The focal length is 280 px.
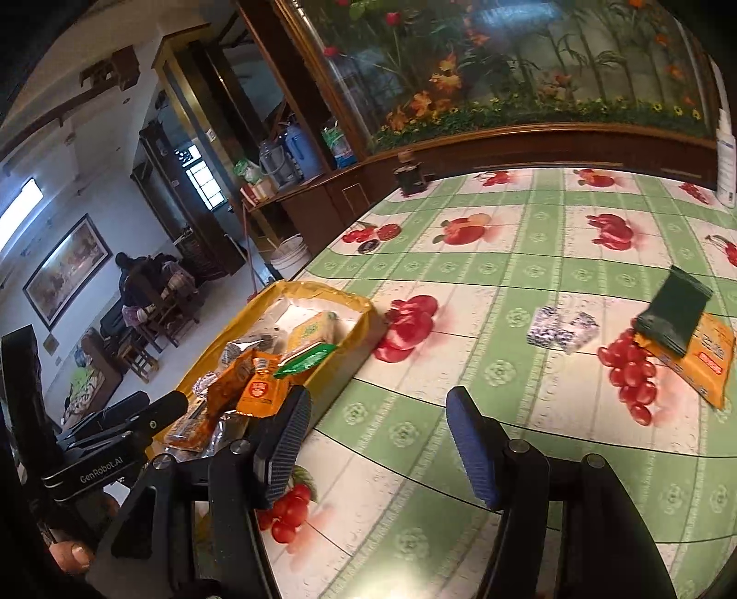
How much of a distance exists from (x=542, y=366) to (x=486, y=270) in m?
0.135

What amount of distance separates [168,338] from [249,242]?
1630 mm

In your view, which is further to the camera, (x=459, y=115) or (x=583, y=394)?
(x=459, y=115)

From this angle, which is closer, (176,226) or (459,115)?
(459,115)

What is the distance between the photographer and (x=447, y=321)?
257 mm

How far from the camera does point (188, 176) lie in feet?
9.081

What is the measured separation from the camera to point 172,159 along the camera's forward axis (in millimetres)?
2524

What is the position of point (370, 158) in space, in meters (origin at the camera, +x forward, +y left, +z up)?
(1.284, 0.028, 0.806)

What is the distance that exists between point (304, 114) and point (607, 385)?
1682 millimetres

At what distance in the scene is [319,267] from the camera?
0.443 metres

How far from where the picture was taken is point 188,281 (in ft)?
9.288

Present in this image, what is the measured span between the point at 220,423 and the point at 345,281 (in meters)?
0.250

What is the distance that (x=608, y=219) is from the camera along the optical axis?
25.6 centimetres

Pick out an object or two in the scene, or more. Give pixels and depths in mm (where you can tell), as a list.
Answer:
- blue-and-white packet (564,329): 178 mm
- orange packet (704,363)
- worktop (529,258): 269 mm
- dark green packet (676,313)

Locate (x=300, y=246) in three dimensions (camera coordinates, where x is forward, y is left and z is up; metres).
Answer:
(1.892, 0.526, 0.492)

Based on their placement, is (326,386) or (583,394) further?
(326,386)

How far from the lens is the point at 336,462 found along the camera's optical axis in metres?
0.195

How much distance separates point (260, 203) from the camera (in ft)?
5.906
